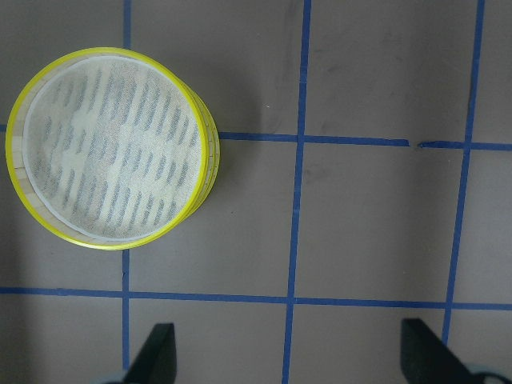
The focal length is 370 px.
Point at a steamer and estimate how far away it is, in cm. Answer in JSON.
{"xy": [112, 242], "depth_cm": 42.5}
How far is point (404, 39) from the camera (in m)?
0.504
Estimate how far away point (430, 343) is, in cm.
12.3
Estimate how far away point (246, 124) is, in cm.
51.7
